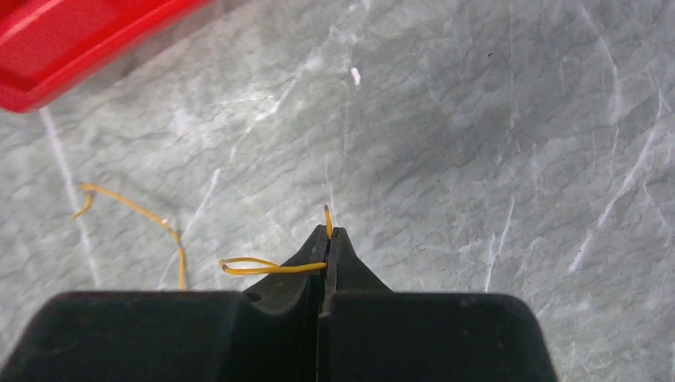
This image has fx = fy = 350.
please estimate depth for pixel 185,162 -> About 17.6 centimeters.
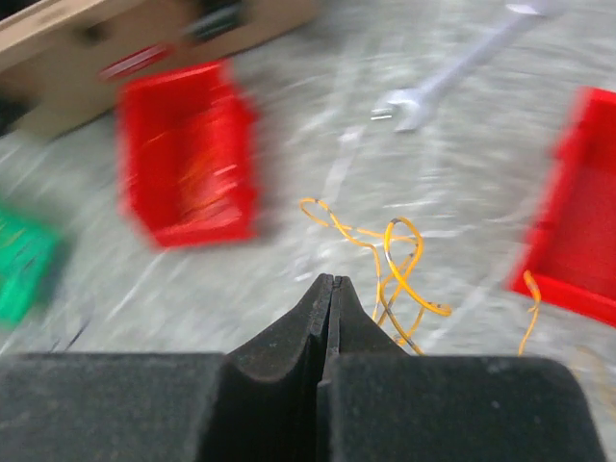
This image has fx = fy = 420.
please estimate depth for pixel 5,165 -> About 60.8 centimeters.
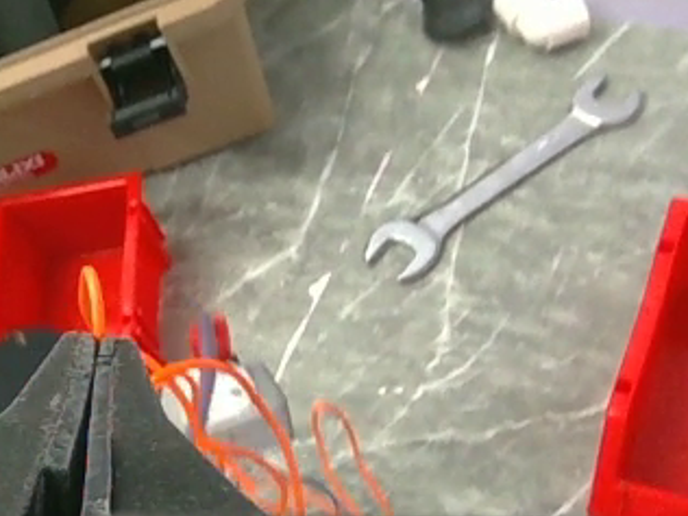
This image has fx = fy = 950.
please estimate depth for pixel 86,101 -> About 65.5 centimeters.
